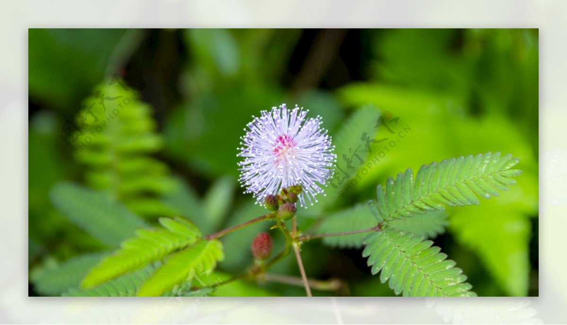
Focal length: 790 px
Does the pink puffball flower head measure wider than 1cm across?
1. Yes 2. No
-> 1. Yes
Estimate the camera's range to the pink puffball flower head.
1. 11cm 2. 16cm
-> 2. 16cm
